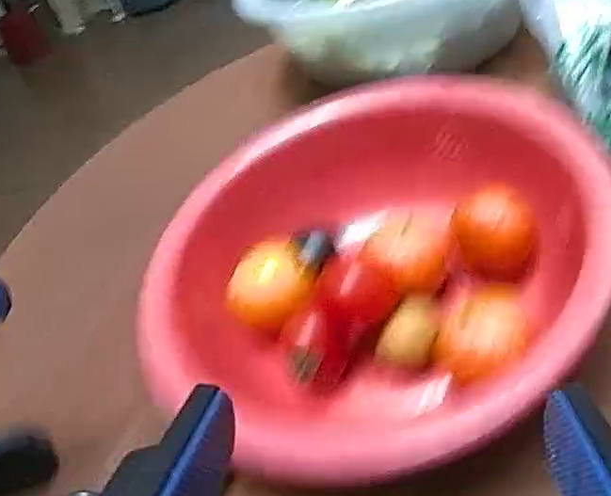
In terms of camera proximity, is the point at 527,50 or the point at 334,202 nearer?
the point at 334,202

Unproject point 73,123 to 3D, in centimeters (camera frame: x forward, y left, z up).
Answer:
(187.1, 81.7, 42.5)

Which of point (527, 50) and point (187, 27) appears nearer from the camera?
point (527, 50)

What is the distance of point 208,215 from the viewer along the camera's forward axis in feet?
0.879

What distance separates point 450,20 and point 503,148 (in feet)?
0.401

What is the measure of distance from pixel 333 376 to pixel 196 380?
0.191ft

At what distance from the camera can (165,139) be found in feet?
1.493

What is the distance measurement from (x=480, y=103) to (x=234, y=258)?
0.136 meters

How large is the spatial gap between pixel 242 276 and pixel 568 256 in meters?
0.136

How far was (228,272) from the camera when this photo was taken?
0.269 metres

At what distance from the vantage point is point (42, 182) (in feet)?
5.437

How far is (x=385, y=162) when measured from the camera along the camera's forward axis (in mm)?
286

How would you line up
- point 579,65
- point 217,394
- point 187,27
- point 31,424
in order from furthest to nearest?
point 187,27 → point 31,424 → point 579,65 → point 217,394

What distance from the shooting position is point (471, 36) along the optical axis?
1.109 ft

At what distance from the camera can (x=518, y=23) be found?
1.197 ft

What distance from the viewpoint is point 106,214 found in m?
0.408

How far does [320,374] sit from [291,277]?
4.5cm

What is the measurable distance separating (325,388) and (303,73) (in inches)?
11.43

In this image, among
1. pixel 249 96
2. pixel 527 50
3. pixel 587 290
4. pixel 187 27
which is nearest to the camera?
pixel 587 290

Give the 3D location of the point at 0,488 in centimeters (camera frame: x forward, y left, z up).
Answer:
(12.3, 7.9, -6.0)

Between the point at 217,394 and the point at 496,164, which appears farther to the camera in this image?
the point at 496,164

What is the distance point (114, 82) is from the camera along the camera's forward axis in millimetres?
1987

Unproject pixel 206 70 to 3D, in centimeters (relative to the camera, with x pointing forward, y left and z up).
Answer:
(173.7, 32.0, 55.3)
